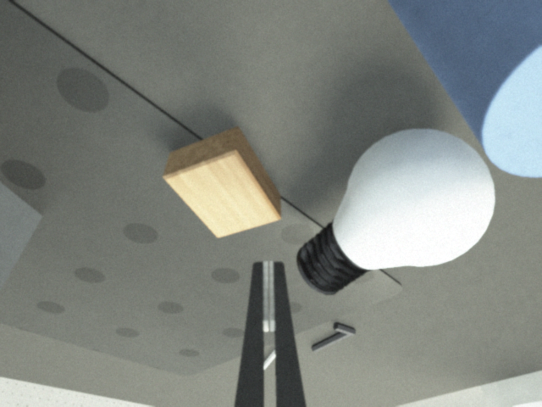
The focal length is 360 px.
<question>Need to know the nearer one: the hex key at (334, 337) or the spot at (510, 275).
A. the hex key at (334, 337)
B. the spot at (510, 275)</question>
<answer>B. the spot at (510, 275)</answer>
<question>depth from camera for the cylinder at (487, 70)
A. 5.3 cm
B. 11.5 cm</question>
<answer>A. 5.3 cm</answer>
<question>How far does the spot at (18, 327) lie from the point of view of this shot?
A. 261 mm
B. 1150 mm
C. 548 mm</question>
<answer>A. 261 mm</answer>
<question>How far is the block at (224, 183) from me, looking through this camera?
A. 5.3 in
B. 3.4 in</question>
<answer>A. 5.3 in</answer>
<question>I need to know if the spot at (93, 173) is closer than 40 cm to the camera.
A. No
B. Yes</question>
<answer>B. Yes</answer>
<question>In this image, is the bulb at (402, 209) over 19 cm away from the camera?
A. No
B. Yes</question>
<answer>A. No</answer>
